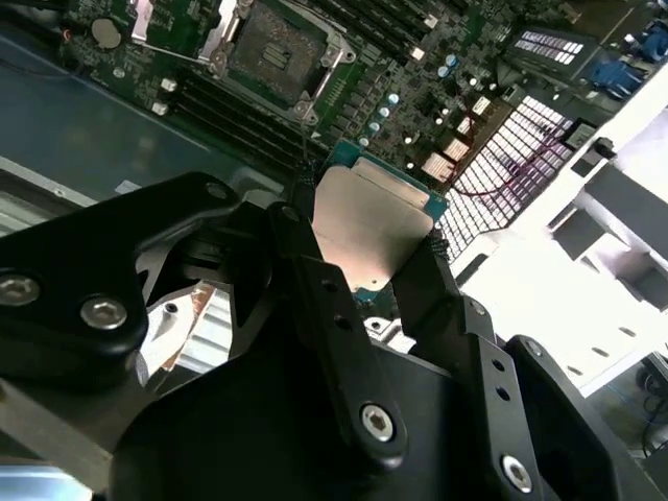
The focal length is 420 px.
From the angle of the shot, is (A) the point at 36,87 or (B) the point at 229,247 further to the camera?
(A) the point at 36,87

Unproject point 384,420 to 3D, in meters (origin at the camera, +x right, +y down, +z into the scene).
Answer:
(0.008, 0.026, 0.063)

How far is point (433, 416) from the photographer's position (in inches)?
3.02

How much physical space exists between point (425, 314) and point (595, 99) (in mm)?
172

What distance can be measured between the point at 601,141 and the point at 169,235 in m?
0.194

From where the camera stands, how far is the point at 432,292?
0.131 meters

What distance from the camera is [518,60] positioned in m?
0.281

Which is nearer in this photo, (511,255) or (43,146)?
(43,146)

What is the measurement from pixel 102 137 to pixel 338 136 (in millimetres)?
191

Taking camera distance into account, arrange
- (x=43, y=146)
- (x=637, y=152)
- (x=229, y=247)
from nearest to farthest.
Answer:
(x=229, y=247) → (x=43, y=146) → (x=637, y=152)

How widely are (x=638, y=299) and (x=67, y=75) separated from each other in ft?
1.792

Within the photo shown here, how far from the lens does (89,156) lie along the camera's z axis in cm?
33.6

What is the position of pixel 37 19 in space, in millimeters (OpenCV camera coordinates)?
(-224, -174, 311)

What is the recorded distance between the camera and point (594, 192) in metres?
0.370

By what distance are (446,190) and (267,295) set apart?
0.262 meters

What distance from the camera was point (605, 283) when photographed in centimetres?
44.3

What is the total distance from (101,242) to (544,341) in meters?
0.525

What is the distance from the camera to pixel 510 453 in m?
0.070

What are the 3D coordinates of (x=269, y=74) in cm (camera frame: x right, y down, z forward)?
(-4.7, -13.3, 31.4)

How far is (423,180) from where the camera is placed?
0.345 m

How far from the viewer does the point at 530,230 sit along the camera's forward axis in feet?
0.702

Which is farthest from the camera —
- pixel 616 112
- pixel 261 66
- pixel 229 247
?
pixel 261 66

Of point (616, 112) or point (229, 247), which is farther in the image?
point (616, 112)
